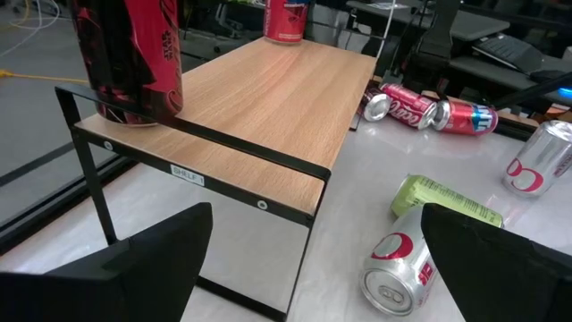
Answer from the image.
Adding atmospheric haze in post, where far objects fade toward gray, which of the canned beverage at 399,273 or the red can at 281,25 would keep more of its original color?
the canned beverage

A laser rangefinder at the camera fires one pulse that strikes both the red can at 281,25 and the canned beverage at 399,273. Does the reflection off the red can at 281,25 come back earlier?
no

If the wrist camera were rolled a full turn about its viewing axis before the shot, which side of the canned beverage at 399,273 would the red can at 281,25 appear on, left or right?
left

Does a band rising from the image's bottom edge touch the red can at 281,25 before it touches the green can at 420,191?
no

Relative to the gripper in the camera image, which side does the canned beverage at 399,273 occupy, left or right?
right

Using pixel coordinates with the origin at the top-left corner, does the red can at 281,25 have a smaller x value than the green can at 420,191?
yes

